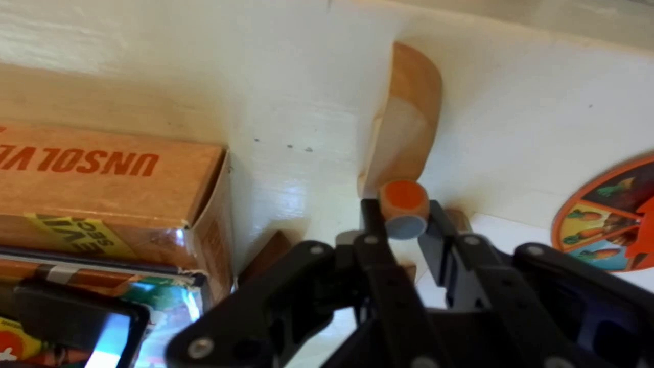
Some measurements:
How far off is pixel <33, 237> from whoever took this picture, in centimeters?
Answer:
Looks like 14.9 cm.
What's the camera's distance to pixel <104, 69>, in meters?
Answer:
It's 0.156 m away.
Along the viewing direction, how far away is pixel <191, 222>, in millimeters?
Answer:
Roughly 144 mm from the viewpoint.
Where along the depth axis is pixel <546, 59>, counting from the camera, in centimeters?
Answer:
Approximately 14.6 cm.
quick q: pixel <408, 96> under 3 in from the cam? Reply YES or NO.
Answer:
NO
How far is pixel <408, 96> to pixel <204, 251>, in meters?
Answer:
Best guess: 0.105 m.
